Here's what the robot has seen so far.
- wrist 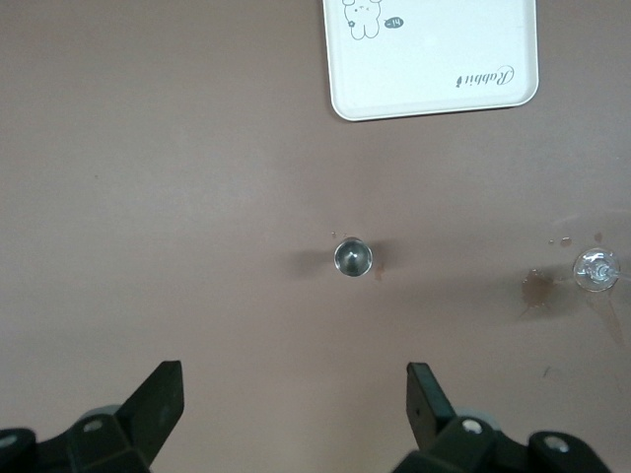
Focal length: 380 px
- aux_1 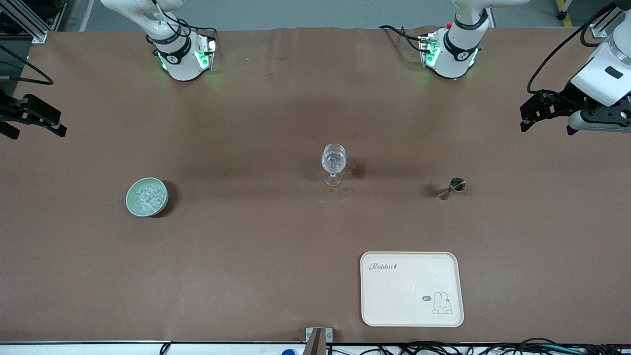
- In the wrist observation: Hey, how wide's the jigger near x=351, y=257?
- 0.048 m
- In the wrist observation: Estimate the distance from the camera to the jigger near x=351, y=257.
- 0.486 m
